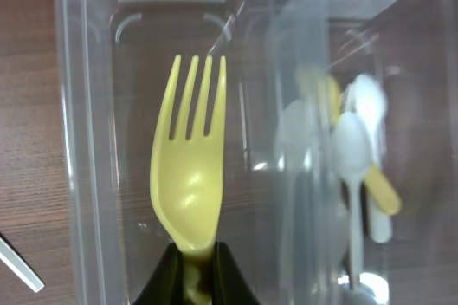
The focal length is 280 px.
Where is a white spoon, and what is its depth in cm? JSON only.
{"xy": [350, 138], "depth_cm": 26.0}
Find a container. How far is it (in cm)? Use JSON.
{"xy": [290, 42], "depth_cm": 26.0}
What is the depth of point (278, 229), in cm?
25.7
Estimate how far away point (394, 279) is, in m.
0.27
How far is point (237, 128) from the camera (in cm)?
25.2
